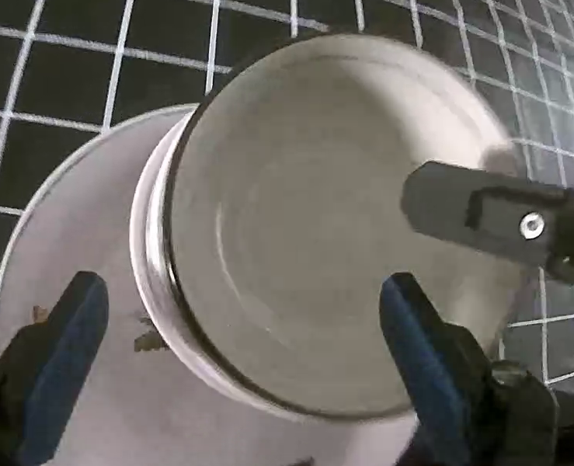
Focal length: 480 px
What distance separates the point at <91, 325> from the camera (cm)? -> 9.9 cm.
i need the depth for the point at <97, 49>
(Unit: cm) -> 21.0 cm.
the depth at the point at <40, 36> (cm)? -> 19.8 cm.
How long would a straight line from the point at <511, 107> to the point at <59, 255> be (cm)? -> 33.0 cm.
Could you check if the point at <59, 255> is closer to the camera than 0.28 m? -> Yep.
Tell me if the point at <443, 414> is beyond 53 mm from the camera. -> Yep.
